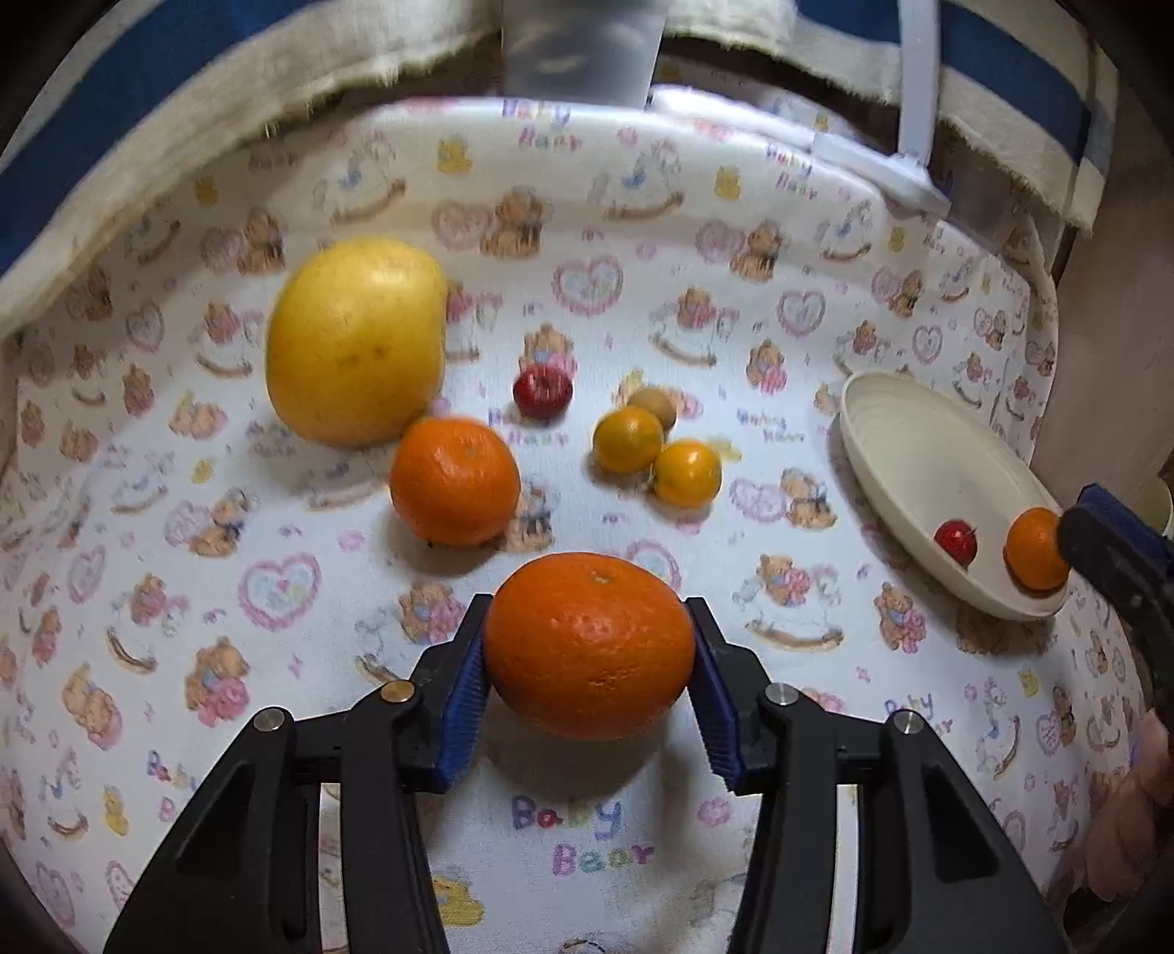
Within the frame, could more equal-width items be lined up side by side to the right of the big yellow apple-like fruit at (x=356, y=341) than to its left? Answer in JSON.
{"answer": "yes"}
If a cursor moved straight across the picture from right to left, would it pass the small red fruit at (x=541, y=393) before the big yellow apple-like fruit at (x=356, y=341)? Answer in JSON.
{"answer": "yes"}
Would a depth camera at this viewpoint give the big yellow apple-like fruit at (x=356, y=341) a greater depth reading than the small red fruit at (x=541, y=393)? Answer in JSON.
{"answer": "no"}
